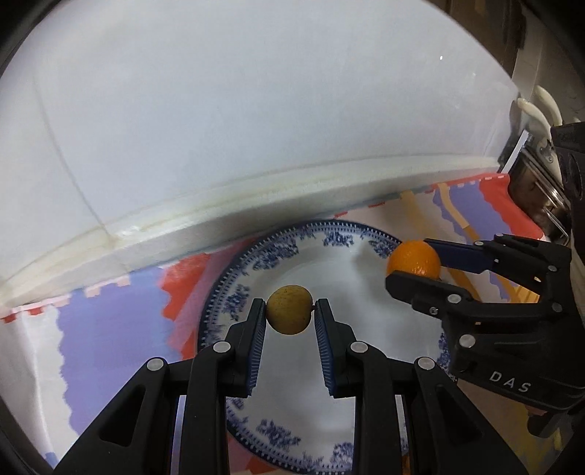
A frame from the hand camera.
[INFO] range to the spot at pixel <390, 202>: 241 millimeters
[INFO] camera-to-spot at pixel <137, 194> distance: 140 millimeters
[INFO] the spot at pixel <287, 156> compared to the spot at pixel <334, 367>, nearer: The spot at pixel <334, 367>
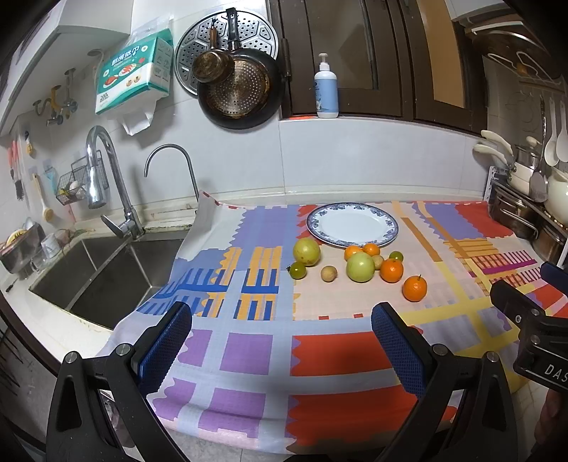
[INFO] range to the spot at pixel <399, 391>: 177 millimeters
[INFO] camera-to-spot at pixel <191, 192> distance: 628 millimeters
